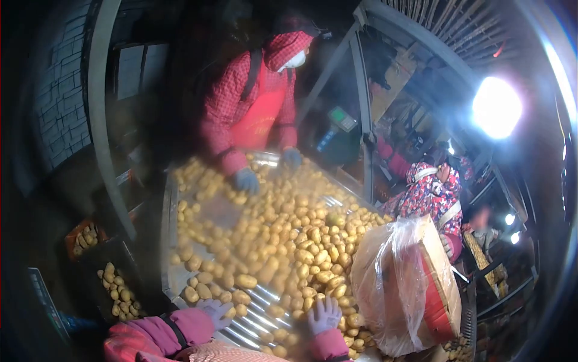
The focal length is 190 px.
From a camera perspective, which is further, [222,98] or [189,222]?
[222,98]

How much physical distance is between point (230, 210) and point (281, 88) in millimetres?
596

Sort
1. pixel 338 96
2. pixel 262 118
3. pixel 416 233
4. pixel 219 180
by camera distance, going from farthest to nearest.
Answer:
pixel 338 96 → pixel 262 118 → pixel 219 180 → pixel 416 233

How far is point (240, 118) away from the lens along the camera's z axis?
778 millimetres

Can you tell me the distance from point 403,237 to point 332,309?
300 millimetres

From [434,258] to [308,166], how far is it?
2.683ft

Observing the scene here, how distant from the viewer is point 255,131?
897 millimetres

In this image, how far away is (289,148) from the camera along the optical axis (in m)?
1.016

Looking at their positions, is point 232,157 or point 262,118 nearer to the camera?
point 232,157

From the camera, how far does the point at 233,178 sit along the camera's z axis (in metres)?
0.738

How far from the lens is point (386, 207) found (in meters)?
1.179

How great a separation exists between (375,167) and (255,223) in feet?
7.703

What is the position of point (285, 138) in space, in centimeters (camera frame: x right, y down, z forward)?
(-5.5, -23.1, 101.5)

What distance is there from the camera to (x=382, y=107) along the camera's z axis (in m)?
1.960

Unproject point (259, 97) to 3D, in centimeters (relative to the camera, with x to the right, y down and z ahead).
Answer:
(-15.8, -35.8, 74.3)

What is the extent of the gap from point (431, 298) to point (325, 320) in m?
0.309

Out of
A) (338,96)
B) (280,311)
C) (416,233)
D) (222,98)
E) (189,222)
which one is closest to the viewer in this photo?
(416,233)

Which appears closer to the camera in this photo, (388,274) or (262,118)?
(388,274)

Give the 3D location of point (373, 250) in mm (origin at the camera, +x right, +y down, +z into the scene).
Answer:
(253, 227, 534)

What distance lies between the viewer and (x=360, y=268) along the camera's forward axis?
52.1 cm

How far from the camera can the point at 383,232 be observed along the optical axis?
57.6cm

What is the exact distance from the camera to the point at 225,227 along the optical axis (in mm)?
613

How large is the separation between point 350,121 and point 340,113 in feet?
0.340
